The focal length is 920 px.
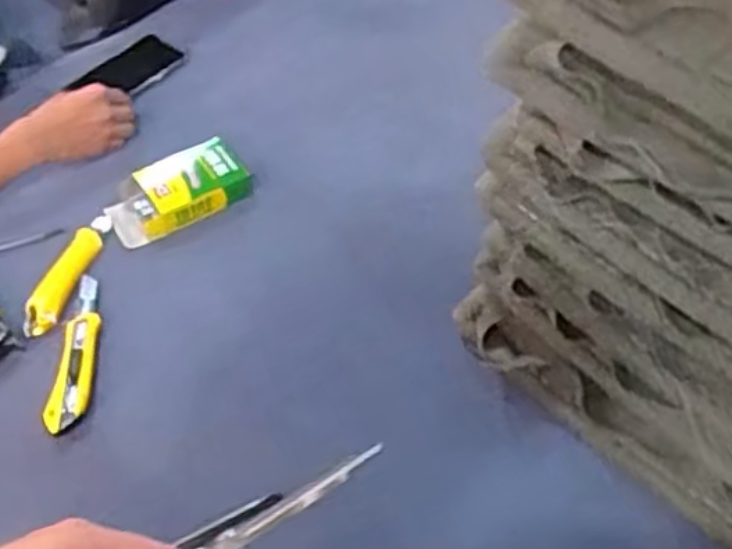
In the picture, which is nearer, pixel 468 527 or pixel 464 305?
pixel 468 527

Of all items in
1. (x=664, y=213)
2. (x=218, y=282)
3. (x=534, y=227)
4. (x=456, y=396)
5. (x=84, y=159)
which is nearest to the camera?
(x=664, y=213)

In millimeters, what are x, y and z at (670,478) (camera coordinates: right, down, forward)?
(247, 170, 823)

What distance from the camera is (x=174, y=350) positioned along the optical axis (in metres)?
0.91

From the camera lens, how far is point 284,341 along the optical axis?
35.83 inches

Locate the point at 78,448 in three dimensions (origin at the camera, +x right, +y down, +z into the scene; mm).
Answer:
(-276, 167, 848)

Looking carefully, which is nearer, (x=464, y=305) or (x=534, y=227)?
(x=534, y=227)

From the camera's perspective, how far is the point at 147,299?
0.96m

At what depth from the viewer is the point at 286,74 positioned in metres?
1.23

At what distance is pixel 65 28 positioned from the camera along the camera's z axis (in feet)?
4.18

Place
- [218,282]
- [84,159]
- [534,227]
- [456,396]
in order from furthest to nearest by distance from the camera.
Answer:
1. [84,159]
2. [218,282]
3. [456,396]
4. [534,227]

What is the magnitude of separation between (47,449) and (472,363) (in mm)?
414

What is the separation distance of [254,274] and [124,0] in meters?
0.52

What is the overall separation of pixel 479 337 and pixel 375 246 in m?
0.19

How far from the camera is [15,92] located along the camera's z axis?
1178 millimetres

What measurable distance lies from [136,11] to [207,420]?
68.9cm

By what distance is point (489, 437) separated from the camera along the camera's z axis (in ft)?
2.78

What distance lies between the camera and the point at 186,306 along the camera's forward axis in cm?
95.0

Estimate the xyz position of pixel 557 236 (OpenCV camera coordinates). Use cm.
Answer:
(14.3, -2.9, 74.7)

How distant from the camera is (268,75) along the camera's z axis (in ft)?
4.02

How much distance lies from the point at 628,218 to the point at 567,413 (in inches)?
10.48

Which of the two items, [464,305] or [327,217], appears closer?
[464,305]

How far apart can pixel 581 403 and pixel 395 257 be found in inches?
9.71
